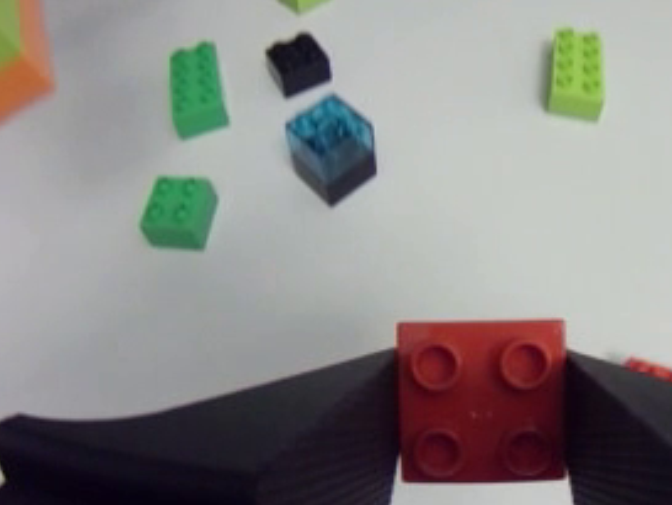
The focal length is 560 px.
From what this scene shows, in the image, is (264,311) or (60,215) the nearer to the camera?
(264,311)

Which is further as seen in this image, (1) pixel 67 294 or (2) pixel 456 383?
(1) pixel 67 294

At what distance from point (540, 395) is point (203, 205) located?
21.7 centimetres

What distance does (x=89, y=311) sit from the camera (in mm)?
272

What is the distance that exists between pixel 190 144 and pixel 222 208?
0.182 ft

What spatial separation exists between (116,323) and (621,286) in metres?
0.248

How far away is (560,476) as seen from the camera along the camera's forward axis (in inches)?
3.62

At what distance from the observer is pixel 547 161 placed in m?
0.285

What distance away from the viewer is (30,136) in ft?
1.153

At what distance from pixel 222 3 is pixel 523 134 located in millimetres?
255

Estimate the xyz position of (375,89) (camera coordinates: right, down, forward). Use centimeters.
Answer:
(2.1, -9.7, 32.8)

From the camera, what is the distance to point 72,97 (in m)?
0.366

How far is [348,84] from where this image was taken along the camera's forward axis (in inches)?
13.08

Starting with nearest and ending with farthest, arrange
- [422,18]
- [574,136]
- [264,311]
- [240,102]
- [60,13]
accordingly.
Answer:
[264,311]
[574,136]
[240,102]
[422,18]
[60,13]

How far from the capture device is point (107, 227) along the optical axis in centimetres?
29.9

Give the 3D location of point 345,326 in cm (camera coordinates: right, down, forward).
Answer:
(0.4, 3.3, 25.1)

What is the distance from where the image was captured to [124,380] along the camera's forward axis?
251mm

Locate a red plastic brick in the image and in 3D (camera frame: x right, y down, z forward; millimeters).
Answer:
(483, 400), at (26, 27, 97)
